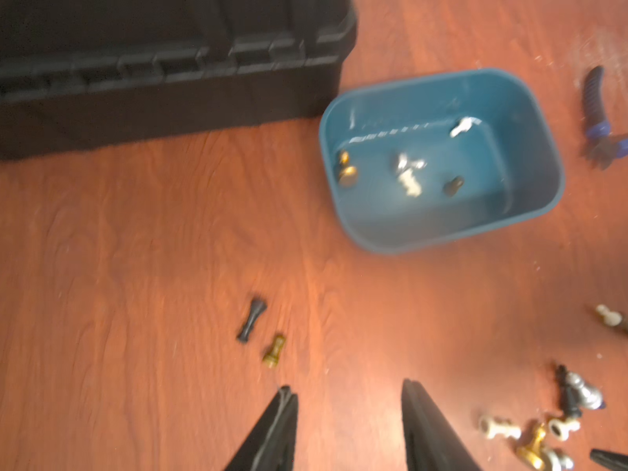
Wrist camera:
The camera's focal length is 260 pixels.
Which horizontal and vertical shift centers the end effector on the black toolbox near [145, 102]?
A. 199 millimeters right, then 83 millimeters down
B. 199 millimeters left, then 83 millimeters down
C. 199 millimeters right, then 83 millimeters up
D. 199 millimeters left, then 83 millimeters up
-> D. 199 millimeters left, then 83 millimeters up
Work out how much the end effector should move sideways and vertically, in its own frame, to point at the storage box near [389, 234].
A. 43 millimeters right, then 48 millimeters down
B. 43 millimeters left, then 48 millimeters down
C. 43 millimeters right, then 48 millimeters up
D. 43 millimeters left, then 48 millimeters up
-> A. 43 millimeters right, then 48 millimeters down
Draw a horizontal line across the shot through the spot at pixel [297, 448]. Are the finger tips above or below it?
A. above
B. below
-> A. above
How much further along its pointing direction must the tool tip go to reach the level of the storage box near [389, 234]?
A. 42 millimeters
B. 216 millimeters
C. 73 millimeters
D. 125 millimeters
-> B. 216 millimeters
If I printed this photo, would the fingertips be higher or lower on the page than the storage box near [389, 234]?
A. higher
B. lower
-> B. lower
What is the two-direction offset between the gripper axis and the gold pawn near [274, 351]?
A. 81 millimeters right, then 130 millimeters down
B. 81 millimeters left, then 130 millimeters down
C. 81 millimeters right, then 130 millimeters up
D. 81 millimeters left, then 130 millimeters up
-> B. 81 millimeters left, then 130 millimeters down
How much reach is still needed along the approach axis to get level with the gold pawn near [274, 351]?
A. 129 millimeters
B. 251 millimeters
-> A. 129 millimeters
